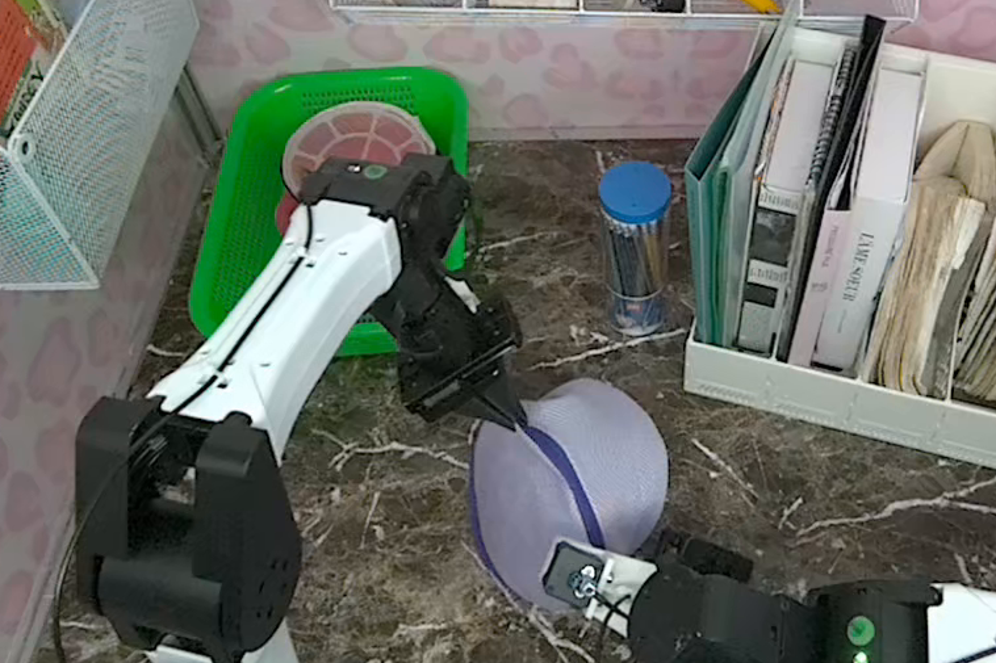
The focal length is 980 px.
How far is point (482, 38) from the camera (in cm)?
116.6
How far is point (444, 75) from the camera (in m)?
1.190
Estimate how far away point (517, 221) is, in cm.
115.1
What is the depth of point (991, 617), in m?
0.506
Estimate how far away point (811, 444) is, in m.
0.962
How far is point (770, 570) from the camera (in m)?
0.887
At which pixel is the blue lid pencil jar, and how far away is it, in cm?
(636, 196), 90.4 cm
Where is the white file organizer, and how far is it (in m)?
(907, 234), 0.871 m
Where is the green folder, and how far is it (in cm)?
(719, 163), 76.6 cm
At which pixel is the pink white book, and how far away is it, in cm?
(860, 243), 85.6 cm
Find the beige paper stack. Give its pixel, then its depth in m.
(911, 348), 0.894 m
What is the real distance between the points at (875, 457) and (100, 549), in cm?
69.2
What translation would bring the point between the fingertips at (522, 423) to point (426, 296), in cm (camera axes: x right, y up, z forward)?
-5.8, 11.4, -10.4
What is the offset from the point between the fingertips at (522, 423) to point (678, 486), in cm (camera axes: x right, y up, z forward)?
13.6, -8.5, 12.0
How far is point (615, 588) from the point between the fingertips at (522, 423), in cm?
22.1
